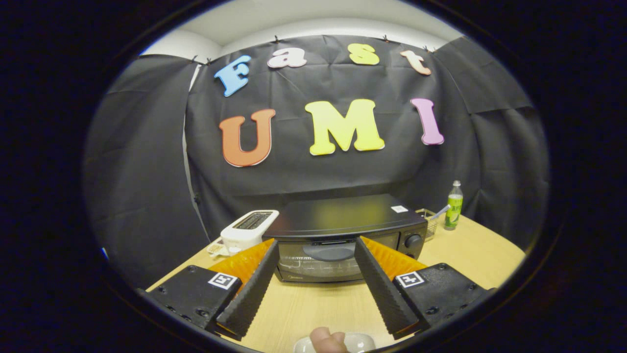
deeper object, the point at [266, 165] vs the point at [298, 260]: the point at [266, 165]
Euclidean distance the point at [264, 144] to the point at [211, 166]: 0.322 m
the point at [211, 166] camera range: 0.678 m
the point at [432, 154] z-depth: 0.640 m
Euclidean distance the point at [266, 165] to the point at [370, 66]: 0.868 m
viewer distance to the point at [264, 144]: 0.677 m
